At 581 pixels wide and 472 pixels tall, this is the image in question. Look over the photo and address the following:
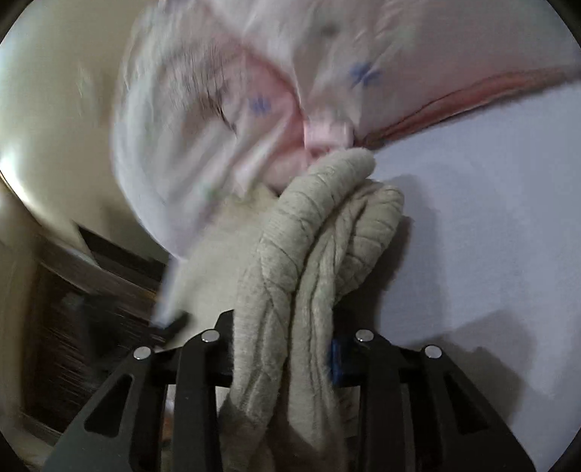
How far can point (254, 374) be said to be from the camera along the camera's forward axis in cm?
6.5

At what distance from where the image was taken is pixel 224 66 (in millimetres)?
184

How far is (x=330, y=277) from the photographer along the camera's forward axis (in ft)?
0.292

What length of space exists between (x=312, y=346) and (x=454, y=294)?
0.075 m

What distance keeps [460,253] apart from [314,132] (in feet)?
0.552

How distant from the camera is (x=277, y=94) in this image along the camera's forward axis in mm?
192

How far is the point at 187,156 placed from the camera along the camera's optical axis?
0.874ft

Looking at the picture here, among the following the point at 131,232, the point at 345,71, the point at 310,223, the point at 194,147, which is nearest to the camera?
the point at 310,223

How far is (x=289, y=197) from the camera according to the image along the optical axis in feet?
0.316

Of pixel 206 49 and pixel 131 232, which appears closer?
pixel 206 49

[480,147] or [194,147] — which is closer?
[480,147]

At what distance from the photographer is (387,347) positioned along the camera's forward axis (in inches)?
2.72

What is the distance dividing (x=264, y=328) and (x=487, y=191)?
13.9 cm

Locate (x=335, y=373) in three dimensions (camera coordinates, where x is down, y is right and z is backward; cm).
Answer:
(4.6, 1.5, -6.7)

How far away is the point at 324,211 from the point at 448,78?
0.147 m

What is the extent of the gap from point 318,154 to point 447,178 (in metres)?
0.133

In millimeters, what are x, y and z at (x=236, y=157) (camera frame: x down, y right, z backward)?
(-90, -62, -251)

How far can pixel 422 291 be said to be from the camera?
0.107 m

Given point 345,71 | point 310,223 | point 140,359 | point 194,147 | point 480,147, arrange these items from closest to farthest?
point 140,359
point 310,223
point 480,147
point 345,71
point 194,147

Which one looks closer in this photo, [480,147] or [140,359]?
[140,359]

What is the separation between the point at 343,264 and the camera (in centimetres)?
10.2

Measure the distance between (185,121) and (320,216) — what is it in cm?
23.5

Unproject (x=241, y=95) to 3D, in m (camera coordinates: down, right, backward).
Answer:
(-0.143, -0.050, -0.203)
